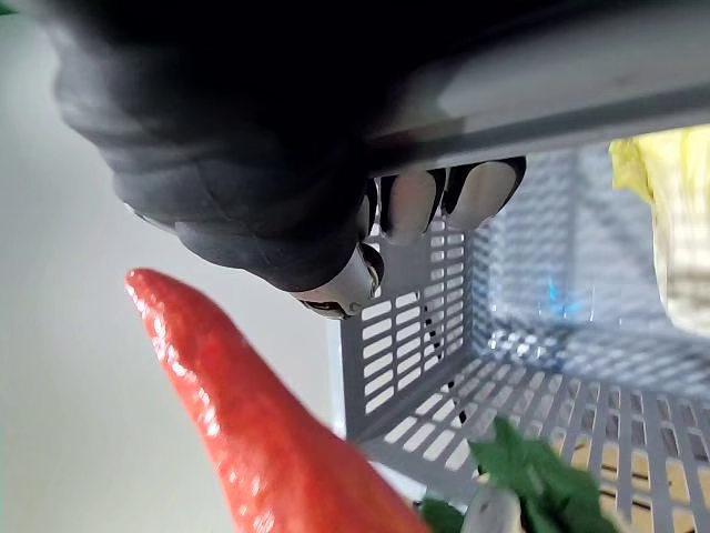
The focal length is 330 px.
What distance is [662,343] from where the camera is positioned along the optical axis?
0.859 ft

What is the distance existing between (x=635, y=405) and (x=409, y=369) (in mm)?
169

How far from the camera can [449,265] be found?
0.31m

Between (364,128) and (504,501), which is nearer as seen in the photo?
(364,128)

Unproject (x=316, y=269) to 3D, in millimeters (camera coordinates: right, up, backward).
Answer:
(-7, 2, -78)

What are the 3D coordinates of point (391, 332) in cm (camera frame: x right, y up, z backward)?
(3.7, -4.5, -27.1)

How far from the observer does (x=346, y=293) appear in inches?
3.88

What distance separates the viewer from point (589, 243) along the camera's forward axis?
28.1cm

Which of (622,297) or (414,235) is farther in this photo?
(622,297)

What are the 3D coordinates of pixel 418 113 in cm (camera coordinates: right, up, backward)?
(1.4, 3.1, -6.3)

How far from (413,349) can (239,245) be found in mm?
247

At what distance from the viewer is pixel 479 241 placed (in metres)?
0.33

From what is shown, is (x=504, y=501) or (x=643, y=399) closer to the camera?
(x=504, y=501)

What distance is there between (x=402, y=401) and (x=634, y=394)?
0.597ft

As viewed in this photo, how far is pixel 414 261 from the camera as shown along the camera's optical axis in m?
0.28

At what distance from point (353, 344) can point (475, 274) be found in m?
0.16

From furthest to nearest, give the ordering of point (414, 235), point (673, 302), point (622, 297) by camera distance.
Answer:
point (622, 297), point (673, 302), point (414, 235)

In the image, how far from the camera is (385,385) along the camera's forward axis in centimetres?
27.4

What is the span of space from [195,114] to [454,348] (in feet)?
1.07

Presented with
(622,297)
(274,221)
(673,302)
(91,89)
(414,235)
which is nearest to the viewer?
(91,89)

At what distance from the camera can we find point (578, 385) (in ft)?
0.92

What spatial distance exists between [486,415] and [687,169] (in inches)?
8.05

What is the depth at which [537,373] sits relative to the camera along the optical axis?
30.7 cm
